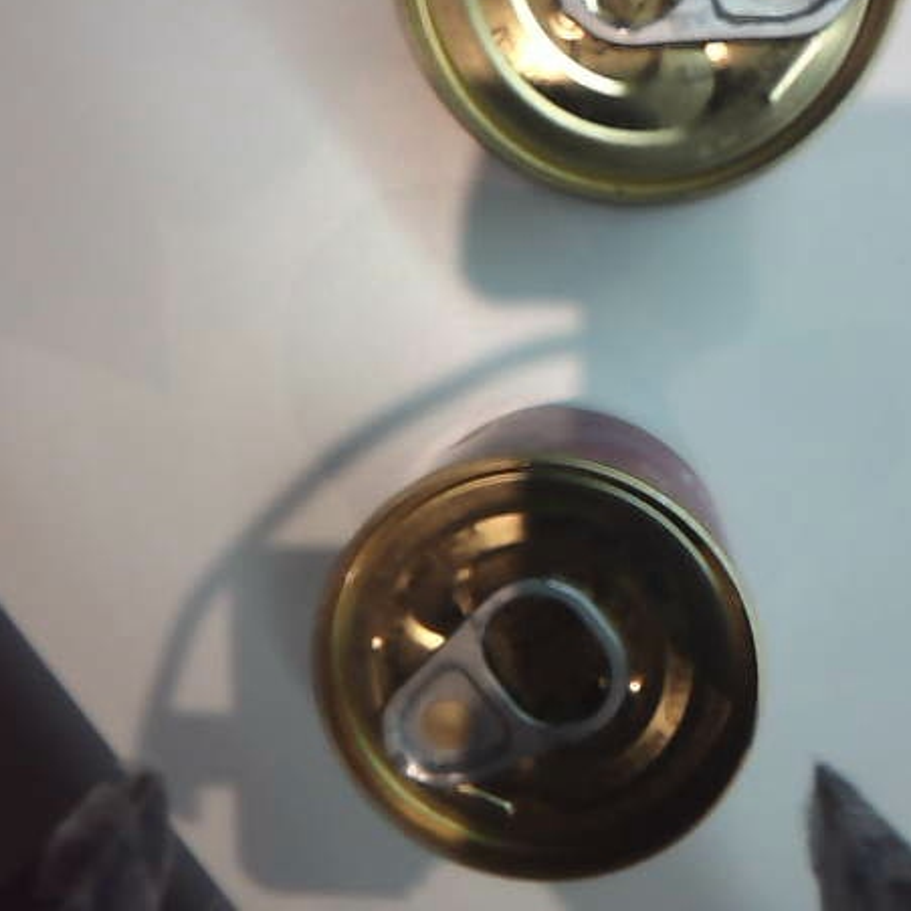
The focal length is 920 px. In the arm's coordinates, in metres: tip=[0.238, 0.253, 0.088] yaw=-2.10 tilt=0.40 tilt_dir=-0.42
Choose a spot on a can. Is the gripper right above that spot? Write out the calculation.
Can: at (536, 667)
Where the gripper would land: (511, 711)
Offset right in the picture ~ 0.003 m
Offset up in the picture ~ 0.005 m
Picture right, in the arm's axes = (cos(yaw), sin(yaw)) = (cos(-2.10), sin(-2.10)) = (-0.505, -0.863)
Picture up, in the arm's axes = (-sin(yaw), cos(yaw)) = (0.863, -0.505)
Move = offset right * picture right + offset up * picture up = 0.003 * (-0.505, -0.863) + 0.005 * (0.863, -0.505) = (0.003, -0.005) m
Target = tip + move = (0.238, 0.253) + (0.003, -0.005) = (0.241, 0.248) m
Length of the move = sqrt(0.003**2 + (-0.005)**2) = 0.006 m
Lined up (within 0.02 m)? 0.006 < 0.02, so yes
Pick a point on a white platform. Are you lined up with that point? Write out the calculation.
White platform: at (231, 275)
Where the gripper would land: (511, 711)
Offset right in the picture ~ -0.049 m
Offset up in the picture ~ 0.051 m
Picture right, in the arm's axes = (cos(yaw), sin(yaw)) = (cos(-2.10), sin(-2.10)) = (-0.505, -0.863)
Picture up, in the arm's axes = (-sin(yaw), cos(yaw)) = (0.863, -0.505)
Move = offset right * picture right + offset up * picture up = -0.049 * (-0.505, -0.863) + 0.051 * (0.863, -0.505) = (0.069, 0.017) m
Target = tip + move = (0.238, 0.253) + (0.069, 0.017) = (0.307, 0.270) m
Length of the move = sqrt(0.069**2 + 0.017**2) = 0.071 m
Lined up (within 0.02 m)? 0.071 >= 0.02, so no
